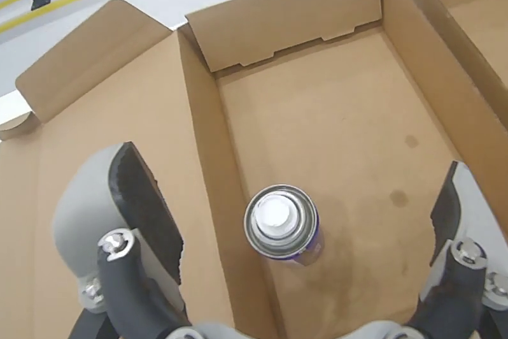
Operator: The upright spray can: how wide (inches)?
Robot: 1.7
Operator: which one is more distant the upright spray can or the cardboard box
Robot: cardboard box
